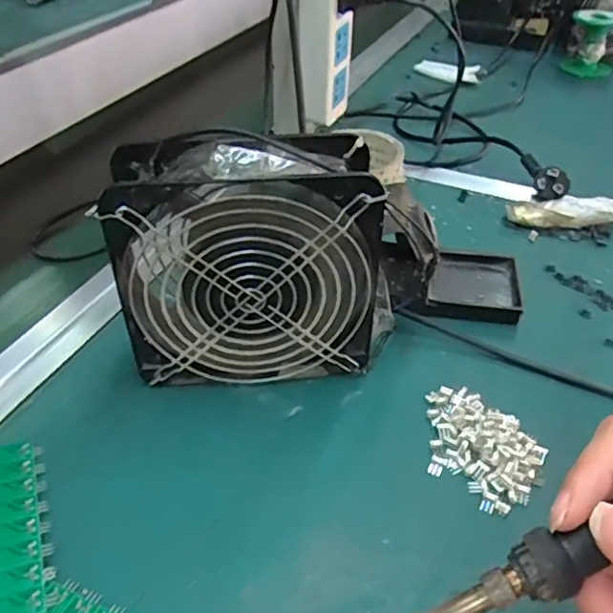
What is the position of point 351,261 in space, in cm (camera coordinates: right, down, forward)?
(2.6, -2.6, 34.0)

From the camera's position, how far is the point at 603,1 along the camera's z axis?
2.884ft

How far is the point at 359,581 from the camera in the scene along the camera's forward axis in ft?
0.983

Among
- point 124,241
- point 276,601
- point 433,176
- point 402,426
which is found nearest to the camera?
point 276,601

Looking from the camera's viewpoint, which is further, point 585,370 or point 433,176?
point 433,176

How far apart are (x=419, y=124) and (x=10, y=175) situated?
0.454 metres

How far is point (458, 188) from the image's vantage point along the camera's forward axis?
60.2cm

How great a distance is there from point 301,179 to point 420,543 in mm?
199

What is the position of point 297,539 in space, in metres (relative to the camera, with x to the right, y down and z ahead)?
(-0.005, 0.123, 0.320)

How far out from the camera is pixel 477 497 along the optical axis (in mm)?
336

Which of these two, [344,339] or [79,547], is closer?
[79,547]

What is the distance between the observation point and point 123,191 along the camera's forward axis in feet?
0.998

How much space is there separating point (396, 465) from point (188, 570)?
0.421 feet

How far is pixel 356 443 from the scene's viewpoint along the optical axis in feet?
1.187

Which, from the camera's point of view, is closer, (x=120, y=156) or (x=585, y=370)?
(x=120, y=156)

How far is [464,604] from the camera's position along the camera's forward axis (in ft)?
0.681

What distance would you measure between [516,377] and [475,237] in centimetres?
15.7

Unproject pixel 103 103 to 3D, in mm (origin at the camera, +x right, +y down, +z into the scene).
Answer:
(-236, -236, 703)

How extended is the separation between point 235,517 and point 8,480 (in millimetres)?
127

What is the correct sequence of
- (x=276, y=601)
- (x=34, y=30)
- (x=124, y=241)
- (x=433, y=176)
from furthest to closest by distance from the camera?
(x=34, y=30)
(x=433, y=176)
(x=124, y=241)
(x=276, y=601)

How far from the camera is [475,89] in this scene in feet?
2.691

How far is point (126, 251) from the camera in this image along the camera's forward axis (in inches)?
13.11

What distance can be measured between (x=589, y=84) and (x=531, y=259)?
479 mm
